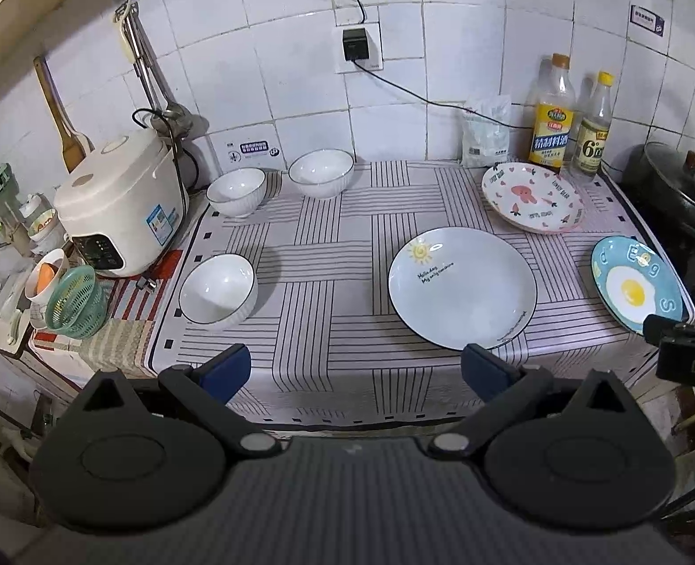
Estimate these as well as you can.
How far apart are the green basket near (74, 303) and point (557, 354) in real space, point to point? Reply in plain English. The real-world distance between the green basket near (74, 303) and point (557, 354) is approximately 0.809 m.
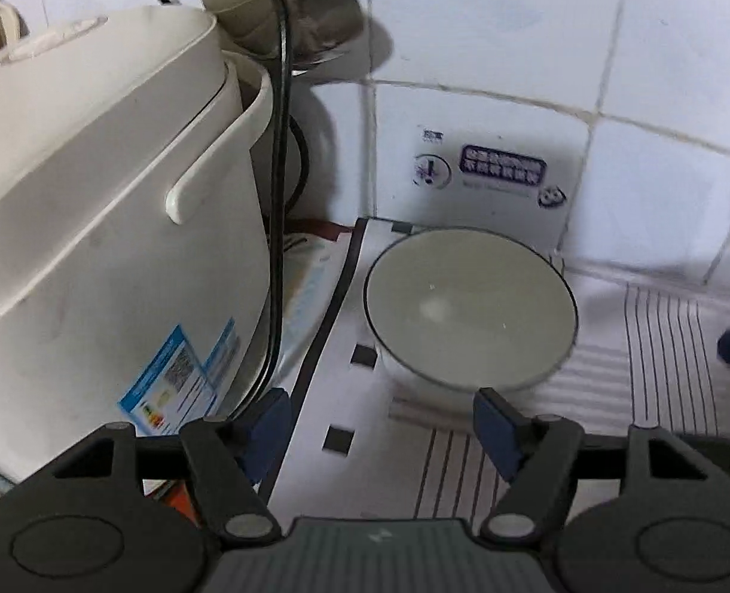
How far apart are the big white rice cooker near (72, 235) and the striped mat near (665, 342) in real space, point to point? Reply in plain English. The real-world distance between the big white rice cooker near (72, 235) and the striped mat near (665, 342) is approximately 0.351 m.
